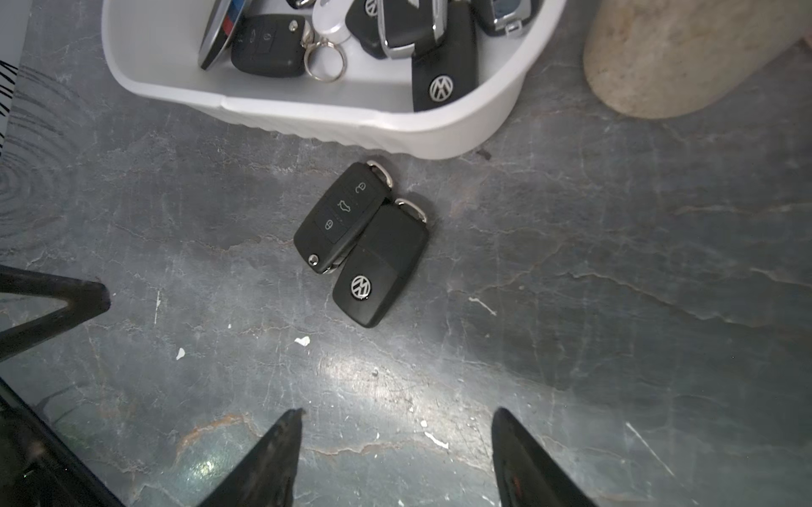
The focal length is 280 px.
**Question:** Quick one: fingertip distance to the white storage box at column 356, row 110? A rough figure will do.
**Answer:** 10 centimetres

**Question:** How far is it from the fingertips to the black car key at column 385, row 256? A rough figure will do.
**Answer:** 8 centimetres

**Question:** Q: in the gripper frame, how should the end effector translate to align with the badge-up car key at column 410, row 20? A rough figure will do.
**Answer:** 0 centimetres right, 12 centimetres up

**Question:** Moving forward 16 centimetres along where it's aimed, does the hand stay short of the badge-up car key at column 410, row 20? Write 1 for yes and 0 for no.
**Answer:** 0

